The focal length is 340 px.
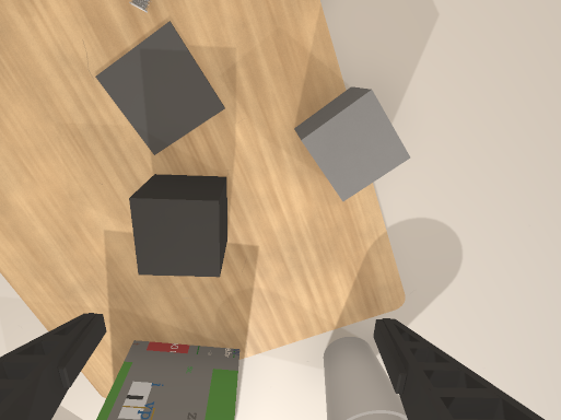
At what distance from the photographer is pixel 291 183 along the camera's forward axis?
0.898ft

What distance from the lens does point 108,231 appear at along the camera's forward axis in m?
0.28

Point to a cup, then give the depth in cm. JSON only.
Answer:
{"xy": [361, 396], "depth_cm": 26.3}

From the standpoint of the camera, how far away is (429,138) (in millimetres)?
268

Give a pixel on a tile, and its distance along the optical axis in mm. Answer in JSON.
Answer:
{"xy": [161, 89], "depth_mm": 241}

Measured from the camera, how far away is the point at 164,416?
0.26 metres

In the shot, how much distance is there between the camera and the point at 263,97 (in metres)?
0.25

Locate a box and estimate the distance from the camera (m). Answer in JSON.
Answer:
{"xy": [168, 415], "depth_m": 0.257}

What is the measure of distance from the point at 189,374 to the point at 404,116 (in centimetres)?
27.6

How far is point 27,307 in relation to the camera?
305mm

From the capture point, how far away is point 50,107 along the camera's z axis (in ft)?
0.80

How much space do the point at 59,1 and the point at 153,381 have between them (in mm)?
288

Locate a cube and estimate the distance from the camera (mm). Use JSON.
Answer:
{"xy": [180, 225], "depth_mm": 221}

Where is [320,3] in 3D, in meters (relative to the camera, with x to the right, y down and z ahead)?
(0.026, -0.135, 0.230)

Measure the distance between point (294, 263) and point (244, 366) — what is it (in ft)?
0.43

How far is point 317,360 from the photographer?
34.4 cm

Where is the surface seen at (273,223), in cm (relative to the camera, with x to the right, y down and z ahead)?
(-0.6, 1.1, 28.6)
